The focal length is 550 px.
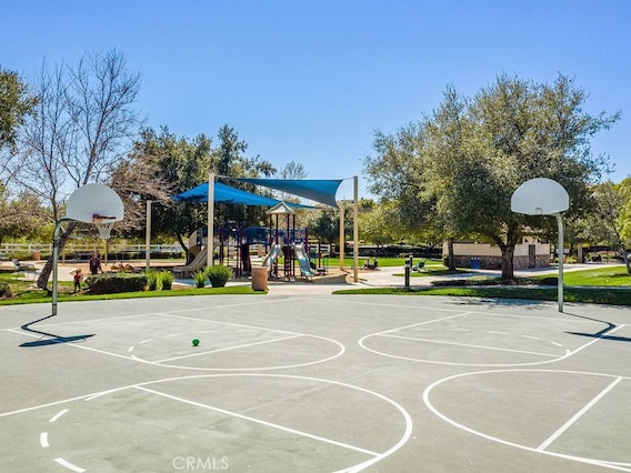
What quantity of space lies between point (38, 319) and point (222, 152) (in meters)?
28.4

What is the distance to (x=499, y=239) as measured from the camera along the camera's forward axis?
25.4 m

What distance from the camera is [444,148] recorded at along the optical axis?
79.9 feet

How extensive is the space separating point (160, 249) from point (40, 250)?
1082 centimetres

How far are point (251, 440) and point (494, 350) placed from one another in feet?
20.4

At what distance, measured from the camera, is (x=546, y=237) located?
82.0 ft

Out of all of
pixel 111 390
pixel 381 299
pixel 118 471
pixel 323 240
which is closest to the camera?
pixel 118 471

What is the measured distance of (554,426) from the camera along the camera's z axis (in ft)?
19.3

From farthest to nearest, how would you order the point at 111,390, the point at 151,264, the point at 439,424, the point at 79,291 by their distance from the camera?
the point at 151,264, the point at 79,291, the point at 111,390, the point at 439,424

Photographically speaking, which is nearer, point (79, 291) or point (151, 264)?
point (79, 291)

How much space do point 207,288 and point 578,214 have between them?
52.0 ft

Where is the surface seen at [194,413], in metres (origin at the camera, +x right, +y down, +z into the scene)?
(-1.36, 2.00, 6.21)

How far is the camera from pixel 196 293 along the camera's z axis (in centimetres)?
2113

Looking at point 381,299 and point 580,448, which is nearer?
point 580,448

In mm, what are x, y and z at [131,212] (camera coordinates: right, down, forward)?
(-9606, -1247, 28778)

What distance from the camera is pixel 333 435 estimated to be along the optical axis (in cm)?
551

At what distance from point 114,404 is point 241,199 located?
24.2m

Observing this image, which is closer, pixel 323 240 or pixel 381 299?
pixel 381 299

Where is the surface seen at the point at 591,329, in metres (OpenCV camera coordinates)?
(6.41, 2.15, 12.81)

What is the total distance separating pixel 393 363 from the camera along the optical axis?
29.5 feet

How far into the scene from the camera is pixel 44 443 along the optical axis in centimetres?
527

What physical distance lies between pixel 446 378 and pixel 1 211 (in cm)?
3195

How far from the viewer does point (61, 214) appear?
29.1 meters
